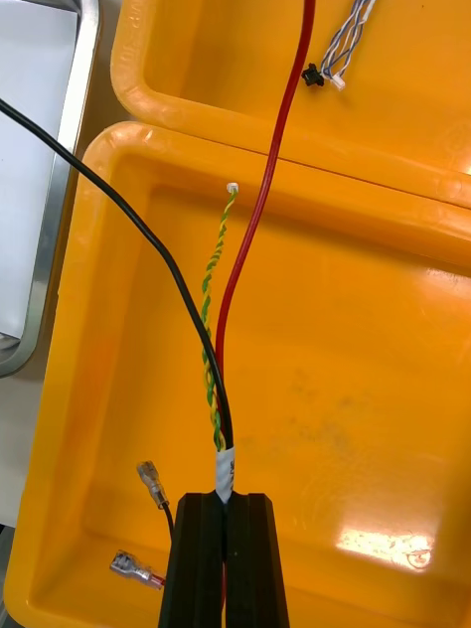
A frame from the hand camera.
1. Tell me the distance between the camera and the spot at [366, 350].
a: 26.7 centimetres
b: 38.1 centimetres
a
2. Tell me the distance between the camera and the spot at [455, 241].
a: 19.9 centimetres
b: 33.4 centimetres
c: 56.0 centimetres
a
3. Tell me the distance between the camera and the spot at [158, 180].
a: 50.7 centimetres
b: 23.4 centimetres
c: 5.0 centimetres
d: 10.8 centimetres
b
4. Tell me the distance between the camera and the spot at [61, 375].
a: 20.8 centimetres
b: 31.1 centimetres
a
